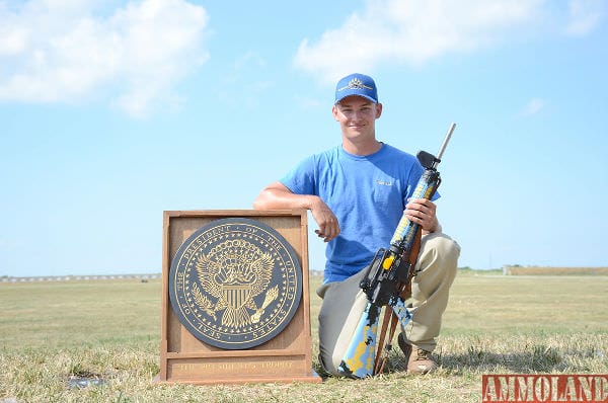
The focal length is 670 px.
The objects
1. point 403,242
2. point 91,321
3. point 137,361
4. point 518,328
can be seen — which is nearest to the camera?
point 403,242

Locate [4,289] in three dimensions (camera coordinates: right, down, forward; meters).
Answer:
(-21.87, 6.40, 49.03)

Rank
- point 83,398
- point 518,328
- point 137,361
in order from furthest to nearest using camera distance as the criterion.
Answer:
point 518,328 > point 137,361 > point 83,398

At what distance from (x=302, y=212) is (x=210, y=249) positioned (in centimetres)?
74

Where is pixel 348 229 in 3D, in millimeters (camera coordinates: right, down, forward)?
(370, 234, 5629)

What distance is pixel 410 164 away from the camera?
577 cm

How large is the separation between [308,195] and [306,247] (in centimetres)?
49

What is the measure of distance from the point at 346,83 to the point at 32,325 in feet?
44.6

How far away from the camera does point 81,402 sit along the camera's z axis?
414cm

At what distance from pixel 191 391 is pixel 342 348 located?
47.5 inches

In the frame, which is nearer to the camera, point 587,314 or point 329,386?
point 329,386

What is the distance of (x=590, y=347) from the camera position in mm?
6480

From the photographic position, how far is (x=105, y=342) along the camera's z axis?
9.88 metres

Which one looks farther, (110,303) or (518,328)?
(110,303)

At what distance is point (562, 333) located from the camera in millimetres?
8305

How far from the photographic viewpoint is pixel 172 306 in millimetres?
4938

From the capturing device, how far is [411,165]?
18.9 ft

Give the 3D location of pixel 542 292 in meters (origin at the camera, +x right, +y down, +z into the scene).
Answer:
(11.18, 4.25, 31.45)

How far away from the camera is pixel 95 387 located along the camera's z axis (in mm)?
4738

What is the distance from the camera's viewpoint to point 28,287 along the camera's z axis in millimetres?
54406

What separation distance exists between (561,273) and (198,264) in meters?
70.6

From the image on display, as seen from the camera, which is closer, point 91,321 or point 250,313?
point 250,313

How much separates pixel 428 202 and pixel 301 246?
39.8 inches
